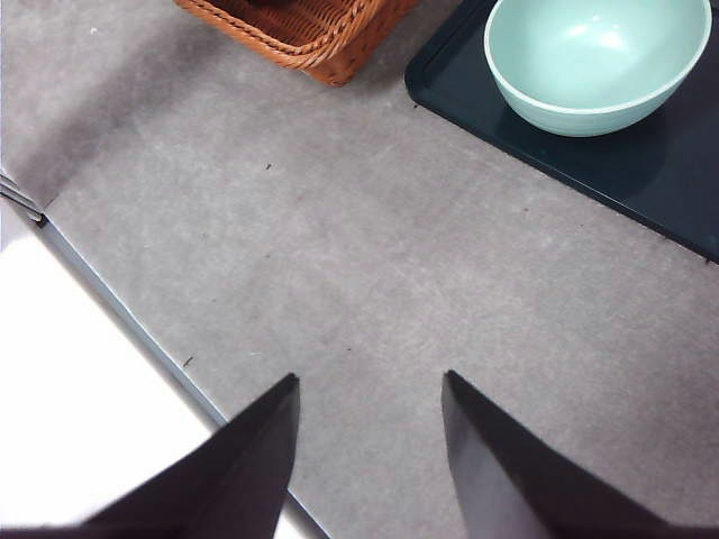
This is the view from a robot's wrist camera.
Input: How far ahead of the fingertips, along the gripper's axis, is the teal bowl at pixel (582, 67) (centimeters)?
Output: 26.4 centimeters
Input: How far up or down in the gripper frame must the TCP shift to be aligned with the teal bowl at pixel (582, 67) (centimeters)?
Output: 7.4 centimeters up
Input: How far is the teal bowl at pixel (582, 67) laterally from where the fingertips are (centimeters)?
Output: 14.4 centimeters right
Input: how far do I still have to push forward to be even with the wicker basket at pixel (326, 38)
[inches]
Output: 10.6 inches
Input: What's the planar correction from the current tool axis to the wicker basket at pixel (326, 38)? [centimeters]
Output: 2.9 centimeters left / 9.2 centimeters up
